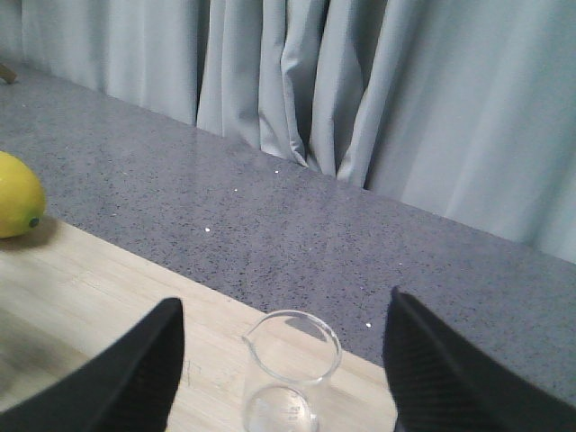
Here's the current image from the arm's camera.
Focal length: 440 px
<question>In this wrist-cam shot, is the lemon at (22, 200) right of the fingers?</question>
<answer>no</answer>
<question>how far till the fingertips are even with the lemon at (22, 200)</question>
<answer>approx. 217 mm</answer>
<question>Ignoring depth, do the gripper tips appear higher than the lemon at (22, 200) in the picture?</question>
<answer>no</answer>
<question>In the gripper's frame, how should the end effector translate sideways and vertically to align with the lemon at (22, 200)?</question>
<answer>198 mm left, 42 mm down</answer>
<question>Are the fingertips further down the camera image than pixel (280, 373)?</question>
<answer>no</answer>
